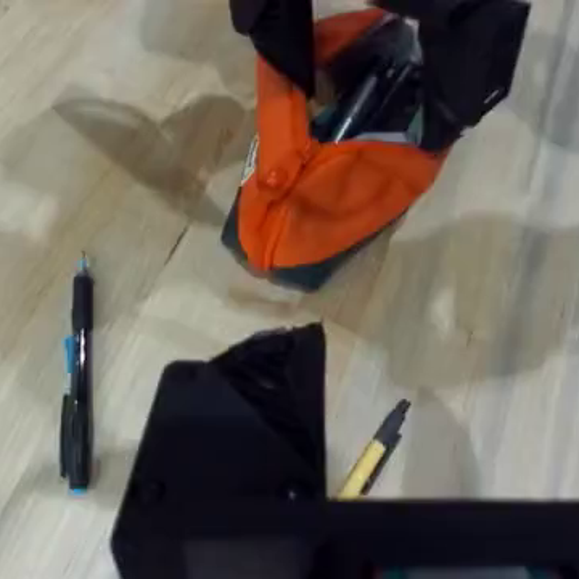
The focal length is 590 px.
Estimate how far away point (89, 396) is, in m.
0.35
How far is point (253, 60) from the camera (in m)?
0.46
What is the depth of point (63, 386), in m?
0.35
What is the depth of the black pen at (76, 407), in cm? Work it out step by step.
True span ≈ 12.9 cm
Endpoints: (76, 275), (76, 492)
Apparent span = 492 - 275 = 217 px
Distance from the camera = focal length * true span / apparent span = 590 * 12.9 / 217 = 35.1 cm
